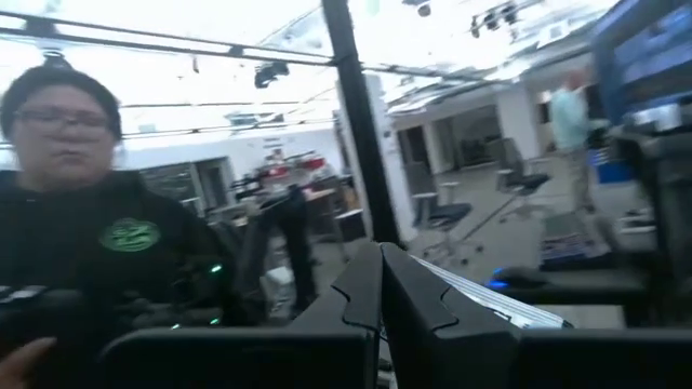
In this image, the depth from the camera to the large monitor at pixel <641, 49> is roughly 83.3 cm.
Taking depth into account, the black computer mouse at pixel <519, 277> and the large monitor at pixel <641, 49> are 61.8 cm apart.
